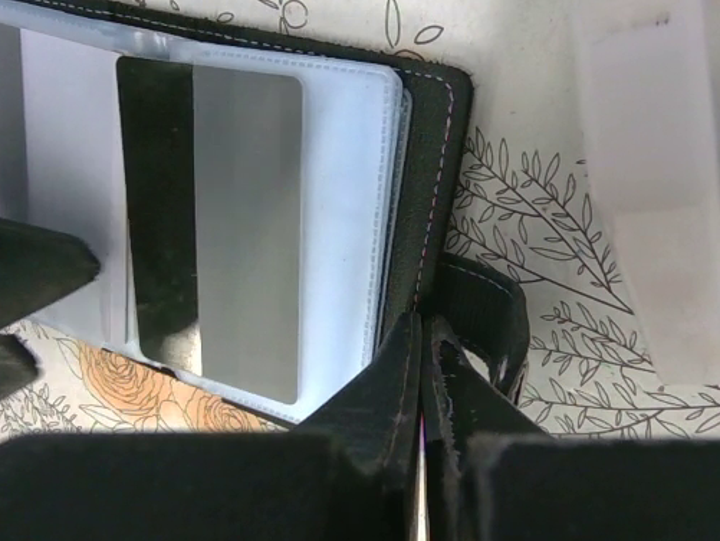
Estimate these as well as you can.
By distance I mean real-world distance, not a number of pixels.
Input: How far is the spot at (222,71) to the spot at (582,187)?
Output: 0.087 meters
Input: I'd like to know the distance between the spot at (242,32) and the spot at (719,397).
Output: 0.138 meters
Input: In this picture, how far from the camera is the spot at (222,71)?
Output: 0.149 meters
